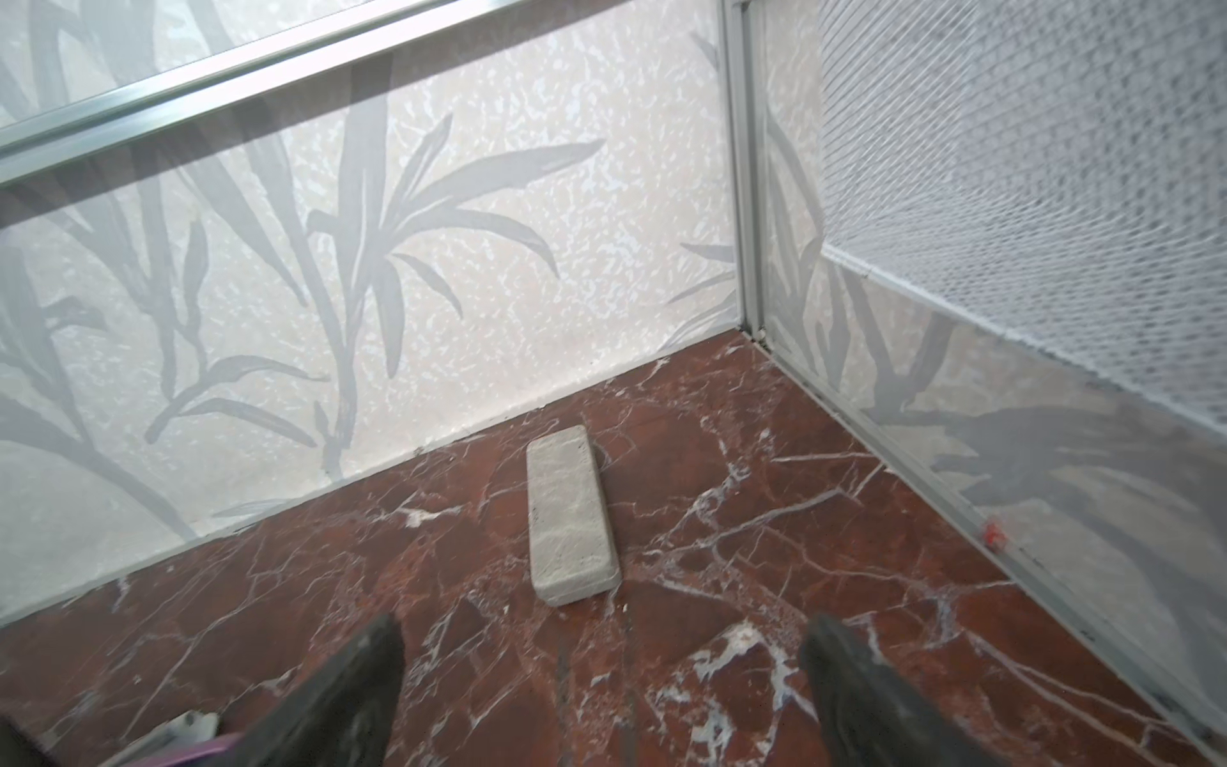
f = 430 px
Figure out the length of the grey block. Use cm. Answer in JSON. Answer: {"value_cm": 15.7}
What does the grey block measure across, in cm? Answer in JSON. Answer: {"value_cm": 6.8}
